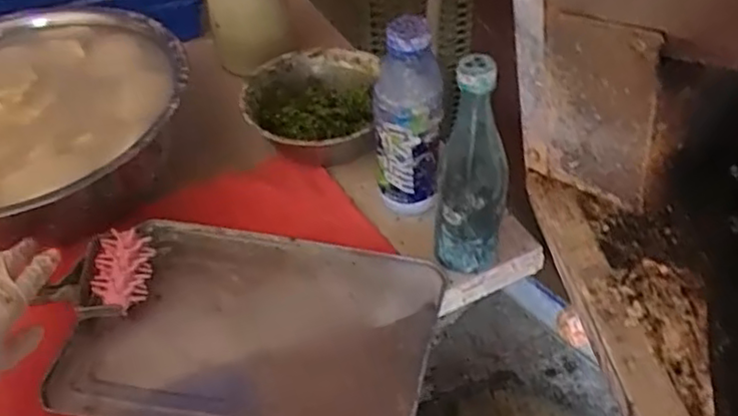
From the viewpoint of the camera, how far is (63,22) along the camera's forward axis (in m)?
0.845

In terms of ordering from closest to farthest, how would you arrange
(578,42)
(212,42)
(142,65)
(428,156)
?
(578,42)
(428,156)
(142,65)
(212,42)

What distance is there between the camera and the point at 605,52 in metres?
0.489

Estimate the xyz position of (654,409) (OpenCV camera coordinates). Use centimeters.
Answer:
(20.4, 14.5, 46.2)

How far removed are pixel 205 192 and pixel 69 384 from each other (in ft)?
0.920

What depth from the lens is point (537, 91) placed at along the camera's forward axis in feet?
1.823

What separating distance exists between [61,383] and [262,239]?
0.786 ft

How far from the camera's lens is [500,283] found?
0.680 meters

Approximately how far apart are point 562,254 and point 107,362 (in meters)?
0.432

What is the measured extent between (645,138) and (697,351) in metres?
0.165

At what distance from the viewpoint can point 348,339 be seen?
60.6 cm

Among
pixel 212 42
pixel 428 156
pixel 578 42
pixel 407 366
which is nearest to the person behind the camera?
pixel 578 42

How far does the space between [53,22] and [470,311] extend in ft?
2.230

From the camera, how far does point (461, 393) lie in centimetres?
86.4

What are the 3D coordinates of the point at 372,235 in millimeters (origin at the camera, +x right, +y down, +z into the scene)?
(3, 31, 732)

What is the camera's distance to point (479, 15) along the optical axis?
5.127 ft

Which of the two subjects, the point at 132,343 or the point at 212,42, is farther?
the point at 212,42

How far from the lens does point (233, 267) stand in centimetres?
67.9

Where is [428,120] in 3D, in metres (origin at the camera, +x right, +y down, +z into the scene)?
(0.057, -0.083, 0.637)

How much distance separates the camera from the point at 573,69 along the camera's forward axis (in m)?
0.519

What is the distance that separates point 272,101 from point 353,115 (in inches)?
4.01

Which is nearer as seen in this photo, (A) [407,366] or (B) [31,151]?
(A) [407,366]

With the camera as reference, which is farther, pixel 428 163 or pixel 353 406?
pixel 428 163
